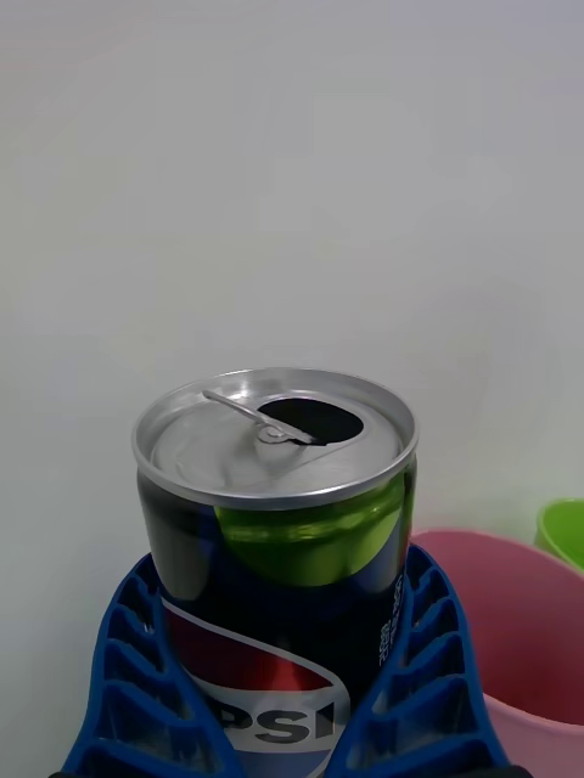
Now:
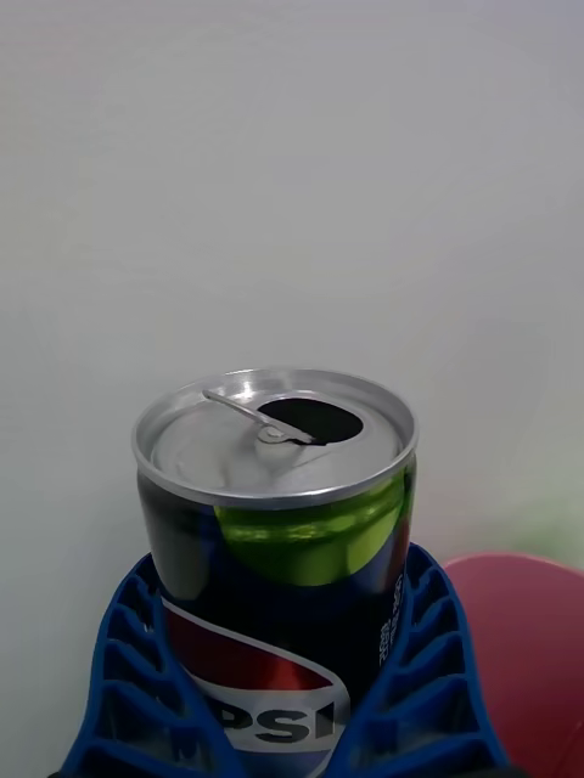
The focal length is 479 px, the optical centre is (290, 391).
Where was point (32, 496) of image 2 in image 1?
[98, 458]
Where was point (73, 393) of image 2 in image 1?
[136, 380]
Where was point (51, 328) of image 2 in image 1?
[124, 333]
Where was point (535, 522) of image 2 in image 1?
[490, 512]
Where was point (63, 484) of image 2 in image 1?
[122, 450]
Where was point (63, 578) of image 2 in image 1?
[114, 528]
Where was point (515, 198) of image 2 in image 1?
[455, 249]
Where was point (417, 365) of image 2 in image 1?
[386, 371]
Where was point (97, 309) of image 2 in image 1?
[157, 320]
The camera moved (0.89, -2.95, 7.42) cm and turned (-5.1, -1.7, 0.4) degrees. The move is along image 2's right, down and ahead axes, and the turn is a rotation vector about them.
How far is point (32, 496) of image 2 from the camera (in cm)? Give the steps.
In image 1: (98, 458)
Lens distortion: small
Corrected for the turn = (98, 458) rotated by (5.1, 1.7, -0.4) degrees = (116, 416)
Disparity in x = 116 - 32 = 84 px
Pixels from centre = 116 - 290 = -174 px
Depth = (focal length × move right - pixels from centre × move ahead) / disparity = (479 × 0.89 - (-174) × 7.42) / 84 = (426.31 - (-1291.08)) / 84 = 1717.39 / 84 = 20.4 cm
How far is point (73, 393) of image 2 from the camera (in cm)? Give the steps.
In image 1: (136, 380)
Lens distortion: small
Corrected for the turn = (136, 380) rotated by (5.1, 1.7, -0.4) degrees = (150, 338)
Disparity in x = 150 - 73 = 77 px
Pixels from centre = 150 - 290 = -140 px
Depth = (focal length × move right - pixels from centre × move ahead) / disparity = (479 × 0.89 - (-140) × 7.42) / 77 = (426.31 - (-1038.8)) / 77 = 1465.11 / 77 = 19.0 cm
